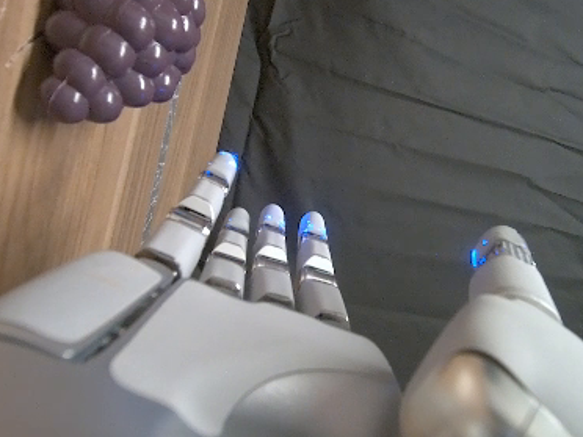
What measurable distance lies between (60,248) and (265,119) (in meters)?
0.468

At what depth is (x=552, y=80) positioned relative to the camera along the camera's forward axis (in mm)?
684

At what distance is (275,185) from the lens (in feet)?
2.099

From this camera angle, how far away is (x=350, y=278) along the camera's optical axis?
647 millimetres

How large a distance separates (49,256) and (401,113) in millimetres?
606

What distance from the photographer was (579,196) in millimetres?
684

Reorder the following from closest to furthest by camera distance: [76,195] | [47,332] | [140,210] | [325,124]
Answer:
1. [47,332]
2. [76,195]
3. [140,210]
4. [325,124]

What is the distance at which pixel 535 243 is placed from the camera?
676mm

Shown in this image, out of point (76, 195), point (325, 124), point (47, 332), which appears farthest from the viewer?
point (325, 124)

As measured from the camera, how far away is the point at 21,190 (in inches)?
7.01

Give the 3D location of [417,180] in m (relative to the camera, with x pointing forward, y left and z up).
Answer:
(0.658, -0.245, 0.067)

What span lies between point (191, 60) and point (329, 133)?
1.490 ft

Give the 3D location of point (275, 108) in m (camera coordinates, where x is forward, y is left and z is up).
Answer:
(0.642, 0.028, 0.186)

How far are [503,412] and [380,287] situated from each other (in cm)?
62.9

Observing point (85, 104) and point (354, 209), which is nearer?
point (85, 104)

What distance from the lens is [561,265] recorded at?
679mm

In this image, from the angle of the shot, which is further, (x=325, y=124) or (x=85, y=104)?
(x=325, y=124)

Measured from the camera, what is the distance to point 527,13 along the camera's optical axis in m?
0.681

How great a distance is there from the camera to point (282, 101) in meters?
0.643

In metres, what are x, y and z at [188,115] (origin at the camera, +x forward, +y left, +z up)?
(0.423, 0.121, 0.114)

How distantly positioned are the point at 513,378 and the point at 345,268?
0.606 meters

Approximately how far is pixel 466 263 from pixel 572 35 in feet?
1.621

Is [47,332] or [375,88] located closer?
[47,332]
